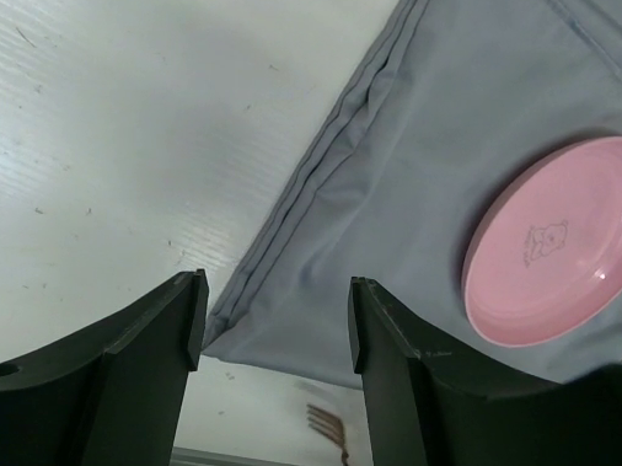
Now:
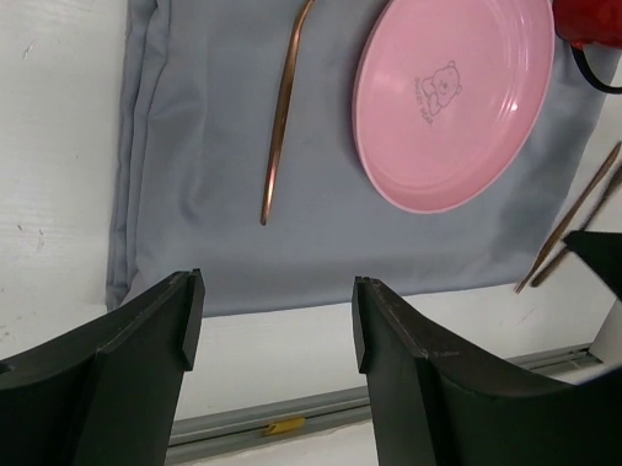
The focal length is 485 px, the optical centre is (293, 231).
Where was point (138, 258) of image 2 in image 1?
[253, 304]
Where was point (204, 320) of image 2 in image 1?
[271, 370]
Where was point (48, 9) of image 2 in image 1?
[281, 81]
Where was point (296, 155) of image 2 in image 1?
[410, 258]
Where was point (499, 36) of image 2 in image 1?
[613, 213]
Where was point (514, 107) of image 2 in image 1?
[602, 276]
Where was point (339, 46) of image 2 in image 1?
[485, 181]
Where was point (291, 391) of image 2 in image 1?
[308, 459]
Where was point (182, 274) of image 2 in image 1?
on the gripper
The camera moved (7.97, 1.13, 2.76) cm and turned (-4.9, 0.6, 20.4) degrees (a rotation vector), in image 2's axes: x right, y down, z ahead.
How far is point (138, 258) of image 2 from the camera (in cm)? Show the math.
Match in image 1: (253, 304)
Lens distortion: small
Corrected for the turn = (253, 304) rotated by (4.9, -0.6, -20.4) degrees = (269, 273)
Disparity in x = 269 − 138 = 131 px
Pixels from centre = 269 − 293 = -24 px
Depth = (focal length × move right − pixels from centre × move ahead) / disparity = (485 × 7.97 − (-24) × 2.76) / 131 = (3865.45 − (-66.24)) / 131 = 3931.69 / 131 = 30.0 cm
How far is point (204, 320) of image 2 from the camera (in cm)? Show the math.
Match in image 1: (271, 370)
Lens distortion: small
Corrected for the turn = (271, 370) rotated by (4.9, -0.6, -20.4) degrees = (308, 327)
Disparity in x = 308 − 204 = 104 px
Pixels from centre = 308 − 293 = 15 px
Depth = (focal length × move right − pixels from centre × move ahead) / disparity = (485 × 7.97 − 15 × 2.76) / 104 = (3865.45 − 41.4) / 104 = 3824.05 / 104 = 36.8 cm
